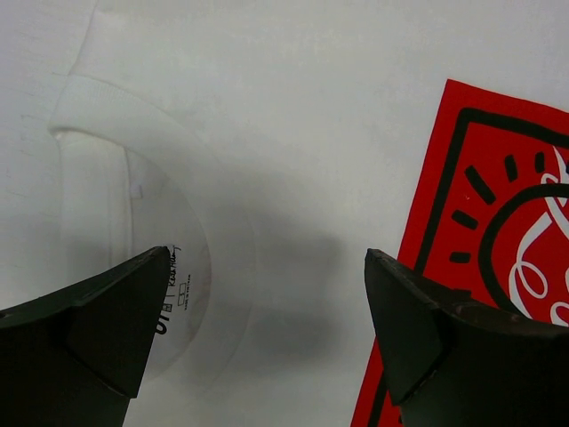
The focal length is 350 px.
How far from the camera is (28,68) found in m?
0.152

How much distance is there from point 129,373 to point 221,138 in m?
0.105

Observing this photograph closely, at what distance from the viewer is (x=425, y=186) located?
17.9 centimetres

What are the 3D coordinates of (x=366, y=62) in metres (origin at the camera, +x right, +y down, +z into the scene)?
(0.043, -0.074, 0.166)

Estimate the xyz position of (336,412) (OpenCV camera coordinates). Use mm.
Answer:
(34, 112, 198)

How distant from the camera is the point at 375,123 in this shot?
17.2 centimetres

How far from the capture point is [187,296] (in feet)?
0.579

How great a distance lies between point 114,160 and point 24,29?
65mm

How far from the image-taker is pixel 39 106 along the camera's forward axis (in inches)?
6.11

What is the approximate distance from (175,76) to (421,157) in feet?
0.413

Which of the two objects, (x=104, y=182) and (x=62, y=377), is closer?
(x=62, y=377)

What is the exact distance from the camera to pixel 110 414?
0.100 meters

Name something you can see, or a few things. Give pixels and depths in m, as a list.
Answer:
- neck label (175, 298): 0.176 m

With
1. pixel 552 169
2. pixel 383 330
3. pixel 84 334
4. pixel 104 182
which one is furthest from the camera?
pixel 552 169

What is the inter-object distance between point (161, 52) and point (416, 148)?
130mm

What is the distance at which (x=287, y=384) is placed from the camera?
0.192 meters

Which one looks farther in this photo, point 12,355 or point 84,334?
point 84,334

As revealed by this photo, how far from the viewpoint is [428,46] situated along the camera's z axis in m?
0.168
